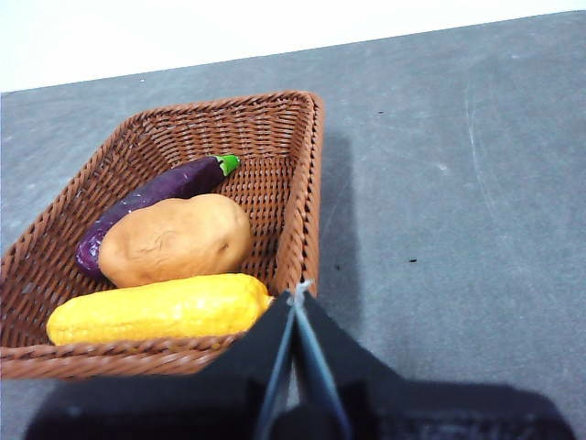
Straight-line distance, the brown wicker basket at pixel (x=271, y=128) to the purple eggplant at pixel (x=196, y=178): 100 millimetres.
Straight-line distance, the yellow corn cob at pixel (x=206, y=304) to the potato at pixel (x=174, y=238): 48 millimetres.
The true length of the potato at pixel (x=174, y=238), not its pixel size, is 89 millimetres.
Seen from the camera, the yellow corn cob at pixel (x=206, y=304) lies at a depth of 217 millimetres.
